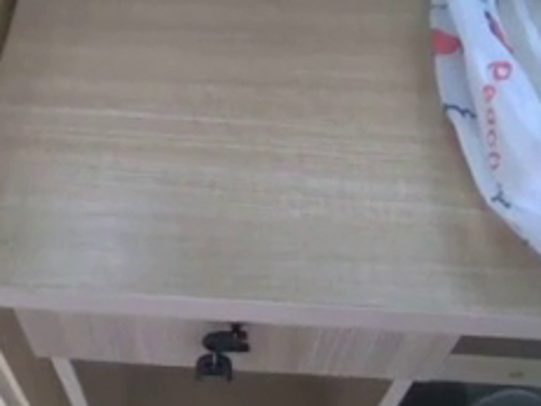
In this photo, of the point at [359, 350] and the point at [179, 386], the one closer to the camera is the point at [359, 350].
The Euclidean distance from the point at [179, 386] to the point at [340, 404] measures 9 inches.
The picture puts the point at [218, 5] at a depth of 22 inches.
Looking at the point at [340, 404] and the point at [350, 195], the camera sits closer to the point at [350, 195].
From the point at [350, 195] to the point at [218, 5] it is 7 inches.
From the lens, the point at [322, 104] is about 21 inches away.
